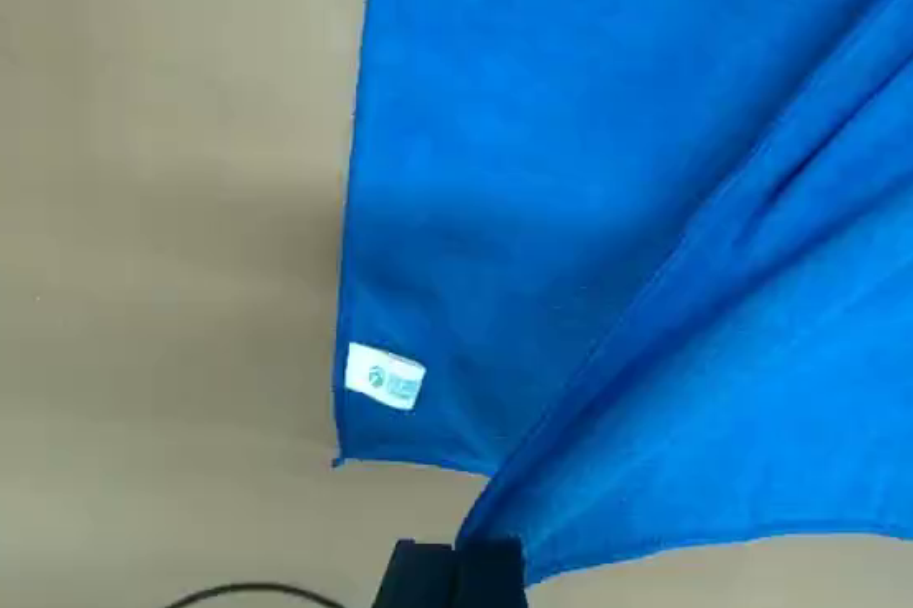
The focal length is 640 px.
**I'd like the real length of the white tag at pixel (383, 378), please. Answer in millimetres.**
Roughly 33 millimetres.

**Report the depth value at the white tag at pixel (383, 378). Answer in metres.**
0.282 metres.

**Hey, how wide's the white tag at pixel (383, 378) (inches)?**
I'd put it at 0.9 inches.

